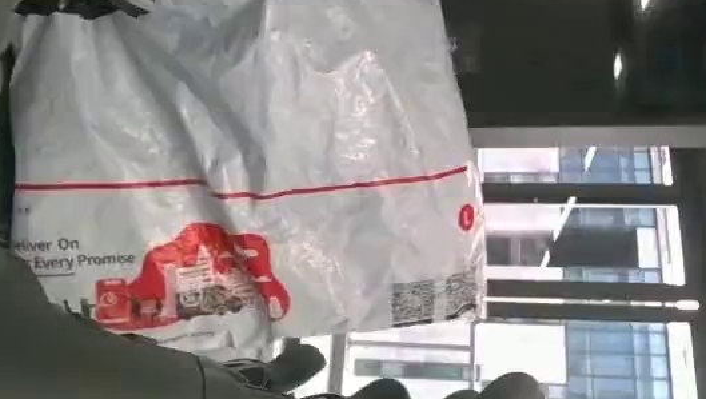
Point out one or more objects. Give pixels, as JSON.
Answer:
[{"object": "parcel", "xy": [236, 148]}]

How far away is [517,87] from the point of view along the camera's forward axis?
1.367 feet

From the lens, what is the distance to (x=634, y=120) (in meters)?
0.392

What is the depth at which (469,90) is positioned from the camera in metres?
0.422

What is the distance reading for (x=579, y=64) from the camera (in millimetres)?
417
